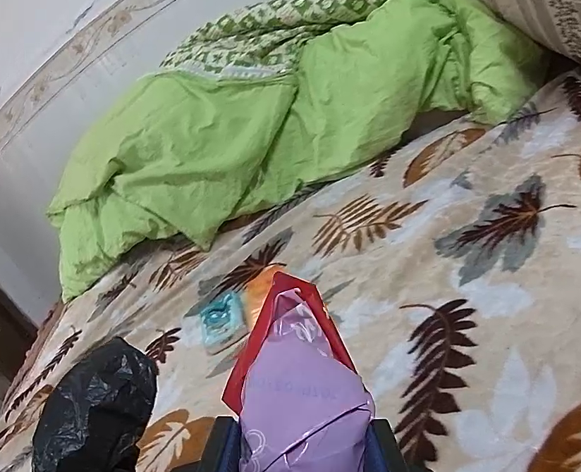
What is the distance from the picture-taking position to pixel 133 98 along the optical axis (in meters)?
0.87

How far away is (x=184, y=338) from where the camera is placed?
0.54 metres

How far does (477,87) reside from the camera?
609mm

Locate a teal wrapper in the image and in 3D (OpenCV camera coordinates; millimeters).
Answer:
(222, 317), at (-81, 96, 504)

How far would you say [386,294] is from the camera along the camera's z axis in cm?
40.8

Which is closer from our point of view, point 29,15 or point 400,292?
point 400,292

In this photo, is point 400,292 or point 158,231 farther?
point 158,231

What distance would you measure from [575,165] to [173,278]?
63.1cm

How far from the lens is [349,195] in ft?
2.16

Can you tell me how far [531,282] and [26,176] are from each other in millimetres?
1289

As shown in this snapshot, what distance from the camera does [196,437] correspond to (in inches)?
14.47

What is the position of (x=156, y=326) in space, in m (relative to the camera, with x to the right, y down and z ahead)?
(-0.197, 0.128, 0.604)

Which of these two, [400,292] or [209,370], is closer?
[400,292]

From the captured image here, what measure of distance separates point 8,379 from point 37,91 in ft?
2.75

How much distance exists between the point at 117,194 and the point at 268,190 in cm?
29.7

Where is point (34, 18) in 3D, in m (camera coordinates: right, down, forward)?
(-0.686, -0.634, 0.932)

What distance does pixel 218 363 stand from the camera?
45.8cm

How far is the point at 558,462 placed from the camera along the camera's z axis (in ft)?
0.62
